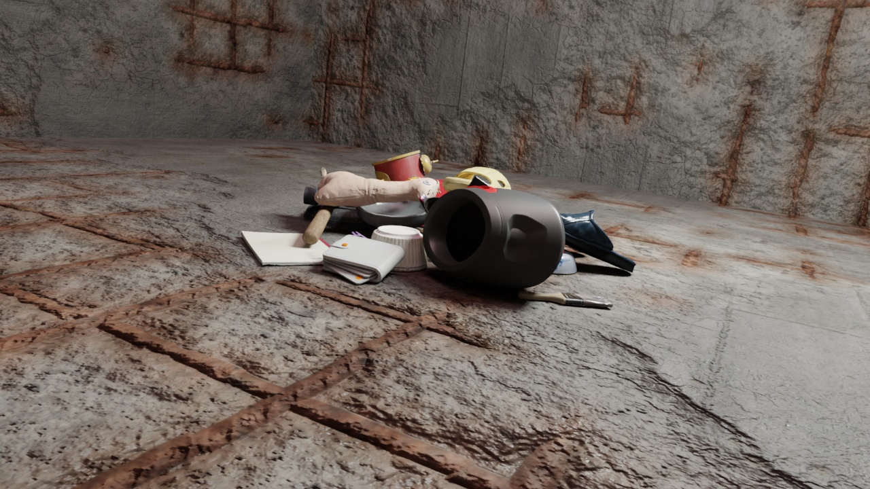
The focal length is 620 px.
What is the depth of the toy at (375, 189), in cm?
133.6
